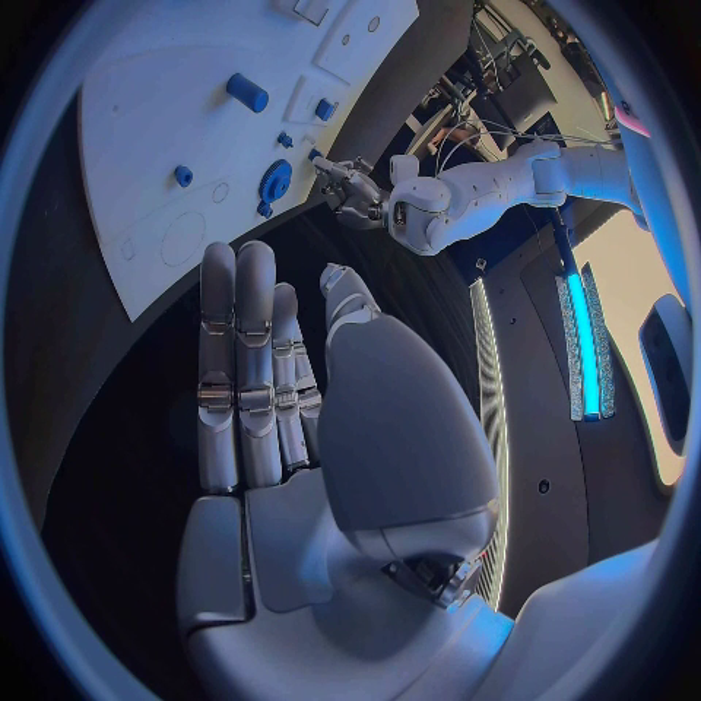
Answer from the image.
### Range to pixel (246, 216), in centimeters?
26.0

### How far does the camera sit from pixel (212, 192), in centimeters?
16.8

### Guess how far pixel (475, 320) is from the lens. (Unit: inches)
86.6

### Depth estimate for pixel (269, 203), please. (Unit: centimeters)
27.7

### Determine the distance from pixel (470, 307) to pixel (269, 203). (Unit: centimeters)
285.7

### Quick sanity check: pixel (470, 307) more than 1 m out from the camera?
Yes.

